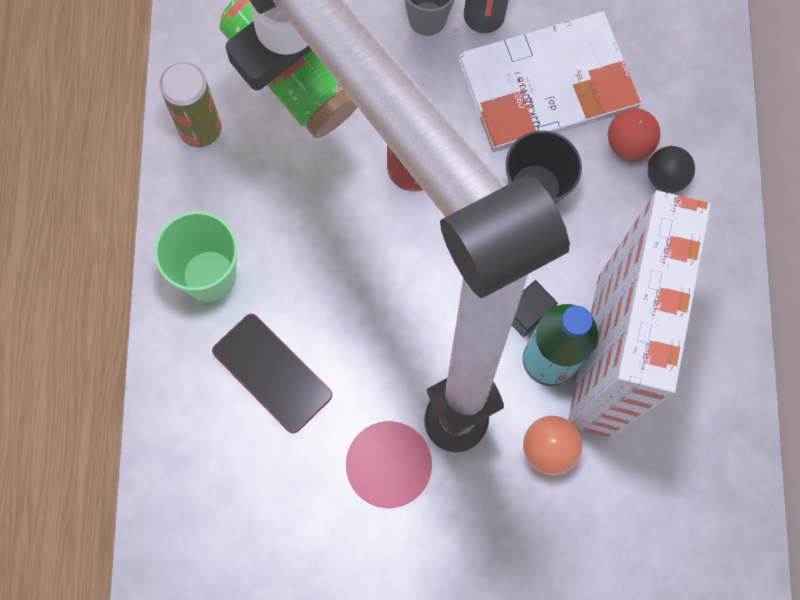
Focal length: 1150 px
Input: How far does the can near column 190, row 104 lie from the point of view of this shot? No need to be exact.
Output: 4 feet
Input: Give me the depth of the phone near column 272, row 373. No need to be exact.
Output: 4 feet
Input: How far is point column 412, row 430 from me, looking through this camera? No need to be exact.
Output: 4 feet
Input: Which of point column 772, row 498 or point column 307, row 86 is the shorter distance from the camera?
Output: point column 307, row 86
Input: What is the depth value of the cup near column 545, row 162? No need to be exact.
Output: 5 feet
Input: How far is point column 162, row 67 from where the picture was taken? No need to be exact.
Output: 5 feet
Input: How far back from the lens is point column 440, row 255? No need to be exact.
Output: 5 feet
